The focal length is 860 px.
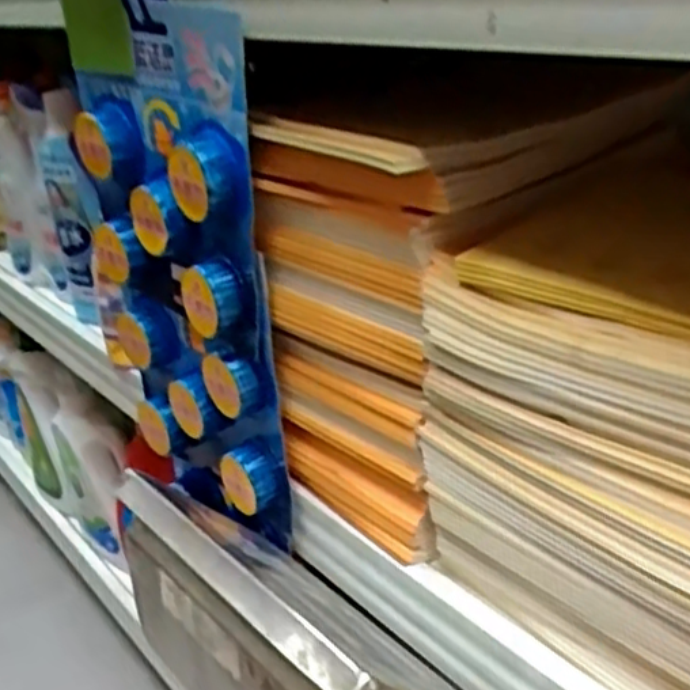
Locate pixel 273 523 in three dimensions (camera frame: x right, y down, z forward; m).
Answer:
(-0.056, 0.141, 0.673)

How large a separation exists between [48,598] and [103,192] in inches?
41.18

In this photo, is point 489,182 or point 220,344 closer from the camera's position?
point 489,182

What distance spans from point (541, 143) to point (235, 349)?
24.0 centimetres

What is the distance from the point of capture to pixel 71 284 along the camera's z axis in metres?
1.009

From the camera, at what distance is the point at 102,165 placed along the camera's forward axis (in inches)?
24.97

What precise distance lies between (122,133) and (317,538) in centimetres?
31.8

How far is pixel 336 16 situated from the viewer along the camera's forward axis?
0.412 metres

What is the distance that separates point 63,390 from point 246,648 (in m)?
0.904

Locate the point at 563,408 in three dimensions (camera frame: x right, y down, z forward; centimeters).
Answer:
(10.4, 3.0, 41.3)

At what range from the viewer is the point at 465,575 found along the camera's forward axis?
0.531 meters

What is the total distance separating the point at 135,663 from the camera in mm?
1282

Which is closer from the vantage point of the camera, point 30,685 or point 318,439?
point 318,439

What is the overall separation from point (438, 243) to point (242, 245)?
0.477 feet

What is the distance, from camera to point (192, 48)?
527 mm

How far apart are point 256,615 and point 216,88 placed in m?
0.307

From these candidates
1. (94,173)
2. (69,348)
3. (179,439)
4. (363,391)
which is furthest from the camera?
(69,348)

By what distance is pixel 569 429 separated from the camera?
417 mm

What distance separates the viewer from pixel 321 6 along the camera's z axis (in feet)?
1.378

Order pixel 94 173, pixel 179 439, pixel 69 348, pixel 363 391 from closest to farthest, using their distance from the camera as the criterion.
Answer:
pixel 363 391 → pixel 94 173 → pixel 179 439 → pixel 69 348

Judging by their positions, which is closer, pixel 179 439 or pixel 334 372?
pixel 334 372

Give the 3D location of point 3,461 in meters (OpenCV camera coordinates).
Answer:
(-0.674, 0.229, 1.672)

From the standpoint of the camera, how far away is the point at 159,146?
1.917 feet
